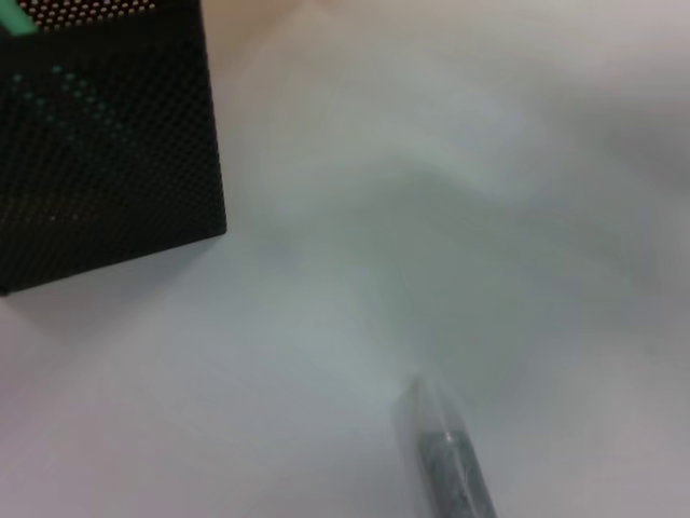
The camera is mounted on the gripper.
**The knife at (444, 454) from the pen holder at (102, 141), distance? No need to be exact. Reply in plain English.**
Between the knife at (444, 454) and the pen holder at (102, 141), the distance is 12 cm.

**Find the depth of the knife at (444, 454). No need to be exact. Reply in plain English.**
The knife at (444, 454) is at a depth of 19 cm.

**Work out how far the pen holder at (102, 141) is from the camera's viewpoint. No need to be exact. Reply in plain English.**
Relative to the camera, the pen holder at (102, 141) sits at a depth of 14 cm.

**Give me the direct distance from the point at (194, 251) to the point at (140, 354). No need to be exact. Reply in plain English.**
As the crow flies, the point at (194, 251) to the point at (140, 354) is 4 cm.

